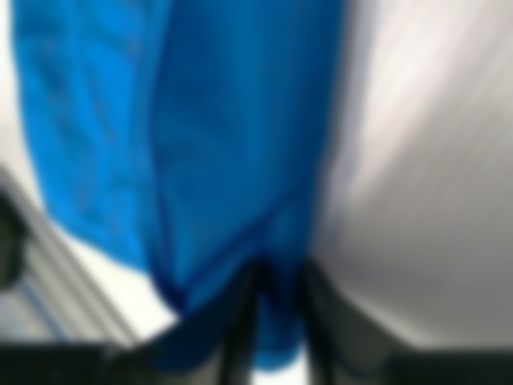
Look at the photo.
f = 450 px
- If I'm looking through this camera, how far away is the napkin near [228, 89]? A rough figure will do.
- 142 millimeters.
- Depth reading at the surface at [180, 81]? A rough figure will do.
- 151 millimeters.
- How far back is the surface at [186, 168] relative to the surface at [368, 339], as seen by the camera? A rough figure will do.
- 78 millimeters.
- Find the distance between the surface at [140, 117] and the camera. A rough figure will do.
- 158 millimeters.
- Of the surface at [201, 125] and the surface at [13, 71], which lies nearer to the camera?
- The surface at [201, 125].
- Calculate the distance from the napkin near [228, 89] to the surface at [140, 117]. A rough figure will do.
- 35 millimeters.
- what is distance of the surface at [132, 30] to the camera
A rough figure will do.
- 165 millimeters.
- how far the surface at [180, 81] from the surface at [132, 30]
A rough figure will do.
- 32 millimeters.
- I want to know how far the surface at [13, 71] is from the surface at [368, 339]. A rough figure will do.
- 255 millimeters.
